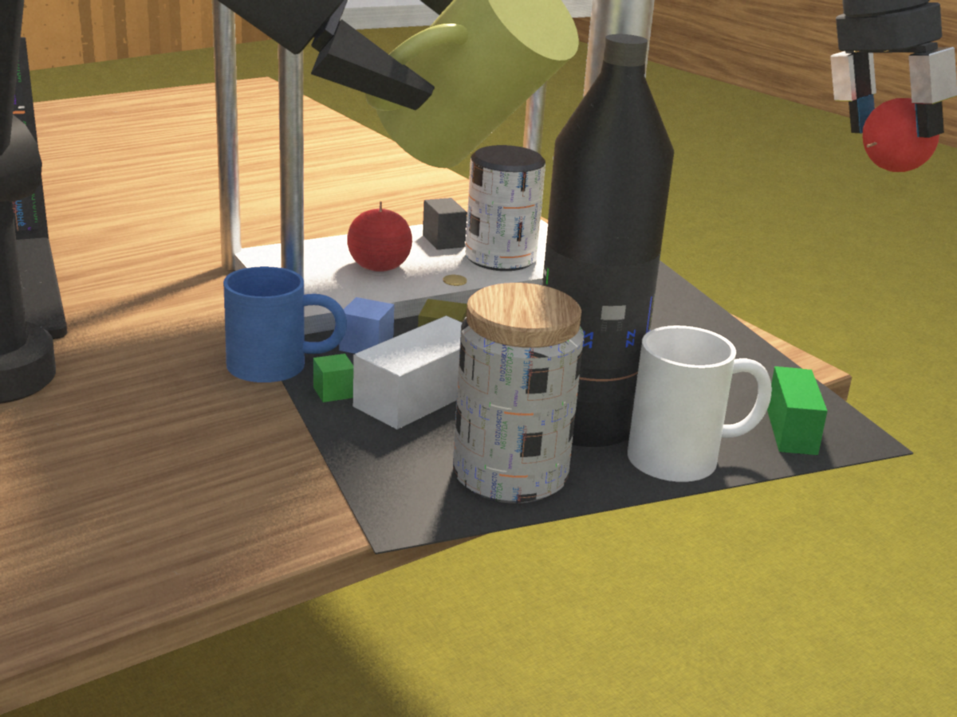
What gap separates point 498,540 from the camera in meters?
2.02

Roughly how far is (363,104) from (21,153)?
3.38 metres

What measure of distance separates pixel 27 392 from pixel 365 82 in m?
0.48

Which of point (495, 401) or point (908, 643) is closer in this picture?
point (495, 401)

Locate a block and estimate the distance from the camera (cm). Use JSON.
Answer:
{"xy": [444, 223], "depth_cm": 127.4}

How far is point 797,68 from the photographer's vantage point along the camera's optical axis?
15.029ft

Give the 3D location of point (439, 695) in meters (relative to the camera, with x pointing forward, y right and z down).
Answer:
(1.690, -0.053, 0.458)

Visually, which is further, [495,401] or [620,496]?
[620,496]

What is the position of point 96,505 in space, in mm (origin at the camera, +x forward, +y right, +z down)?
(874, -268, 103)

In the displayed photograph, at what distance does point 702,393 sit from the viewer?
35.88 inches

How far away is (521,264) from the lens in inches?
48.98

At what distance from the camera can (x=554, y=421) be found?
0.88 m

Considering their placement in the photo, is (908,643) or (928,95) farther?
(908,643)

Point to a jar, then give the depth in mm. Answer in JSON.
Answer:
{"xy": [517, 391], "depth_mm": 856}

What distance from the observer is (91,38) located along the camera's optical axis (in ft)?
14.75

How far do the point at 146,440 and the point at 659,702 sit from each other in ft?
3.24

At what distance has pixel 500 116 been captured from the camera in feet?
2.37

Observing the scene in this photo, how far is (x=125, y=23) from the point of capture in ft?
14.98

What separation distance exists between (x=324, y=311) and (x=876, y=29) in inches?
21.50
